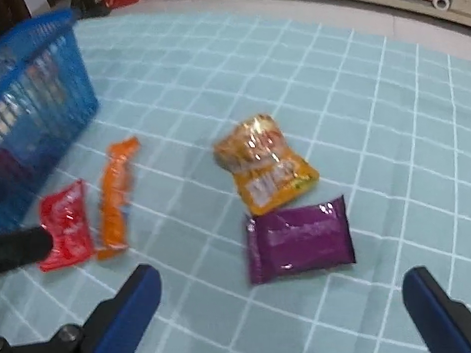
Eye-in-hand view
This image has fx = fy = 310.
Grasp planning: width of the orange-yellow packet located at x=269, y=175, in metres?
0.052 m.
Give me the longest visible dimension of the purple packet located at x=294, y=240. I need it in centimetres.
7.0 cm.
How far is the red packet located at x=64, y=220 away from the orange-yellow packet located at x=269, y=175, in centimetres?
18.7 cm.
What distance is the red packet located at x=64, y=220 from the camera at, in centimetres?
21.9 cm.
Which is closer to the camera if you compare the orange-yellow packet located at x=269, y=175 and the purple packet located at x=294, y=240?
The purple packet.
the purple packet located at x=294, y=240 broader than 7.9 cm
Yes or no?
No.
